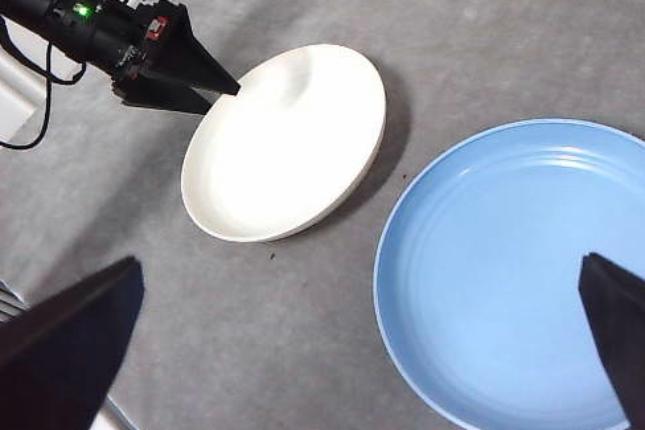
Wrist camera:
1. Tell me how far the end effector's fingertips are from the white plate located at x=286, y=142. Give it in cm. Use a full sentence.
The white plate located at x=286, y=142 sits 41.0cm from the gripper's fingertips.
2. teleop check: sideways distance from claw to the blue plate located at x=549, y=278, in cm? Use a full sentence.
With respect to the gripper tips, the lateral displacement of the blue plate located at x=549, y=278 is 11.3cm right.
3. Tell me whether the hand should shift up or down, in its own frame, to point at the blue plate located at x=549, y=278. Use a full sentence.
In the end effector's frame, the vertical direction toward the blue plate located at x=549, y=278 is down.
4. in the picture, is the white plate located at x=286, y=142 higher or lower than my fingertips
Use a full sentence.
The white plate located at x=286, y=142 is higher in the picture.
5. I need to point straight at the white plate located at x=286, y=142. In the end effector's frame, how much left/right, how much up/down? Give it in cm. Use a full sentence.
In gripper coordinates, pointing the fingers straight at the white plate located at x=286, y=142 calls for a shift of 6.6cm left and 12.8cm down.
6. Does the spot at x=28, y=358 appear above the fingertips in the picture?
No.
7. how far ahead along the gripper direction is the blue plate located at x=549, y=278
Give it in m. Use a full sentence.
Measured along the approach axis, the fingertips are short of the blue plate located at x=549, y=278 by 0.198m.
